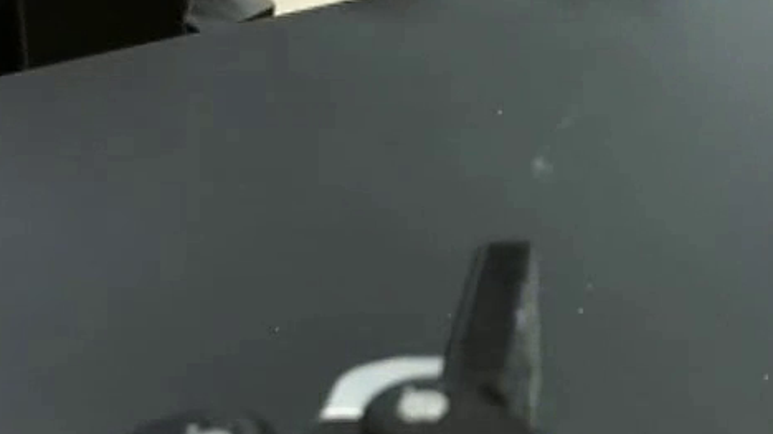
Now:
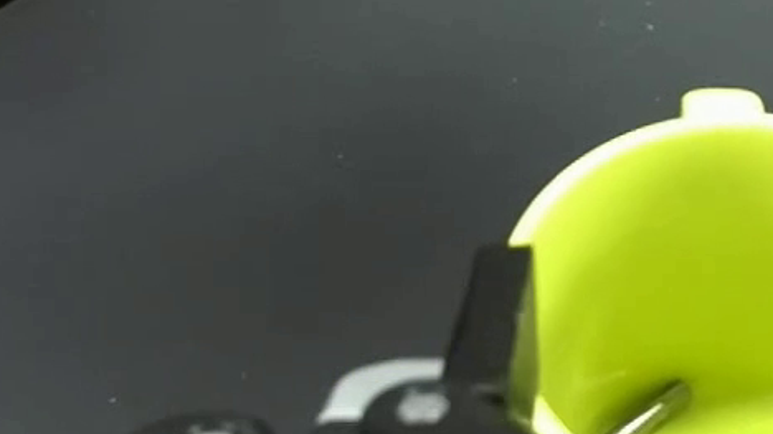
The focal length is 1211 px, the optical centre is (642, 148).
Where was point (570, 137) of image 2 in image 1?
hidden
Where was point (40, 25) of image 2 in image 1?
[81, 95]
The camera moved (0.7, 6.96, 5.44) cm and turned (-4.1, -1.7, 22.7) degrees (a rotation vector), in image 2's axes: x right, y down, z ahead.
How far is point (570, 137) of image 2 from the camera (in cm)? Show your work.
Match in image 1: hidden, so can't triangulate
Estimated depth ~ 36.4 cm
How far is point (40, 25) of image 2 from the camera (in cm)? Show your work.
Match in image 1: (81, 95)
Lens distortion: small
Without the rotation = (81, 95) rotated by (4.1, 1.7, -22.7) degrees = (129, 223)
Disparity in y = 223 - 25 = 198 px
Pixels from centre = 223 - 148 = 75 px
Depth = (focal length * move down - pixels from centre * move ahead) / disparity = (1211 * 6.96 - 75 * 5.44) / 198 = (8428.56 - 408) / 198 = 8020.56 / 198 = 40.5 cm
